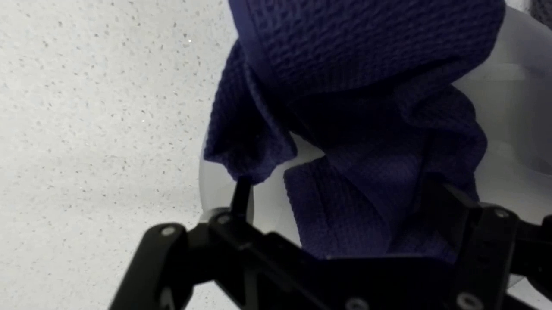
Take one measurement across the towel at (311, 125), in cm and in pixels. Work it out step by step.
Physical span ~ 14.8 cm
Edge pixels: (209, 123), (481, 130)
Span in the image = sqrt((481 - 209)**2 + (130 - 123)**2) = 272 px
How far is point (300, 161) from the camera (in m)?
0.228
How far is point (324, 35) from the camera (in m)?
0.120
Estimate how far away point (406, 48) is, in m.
0.130
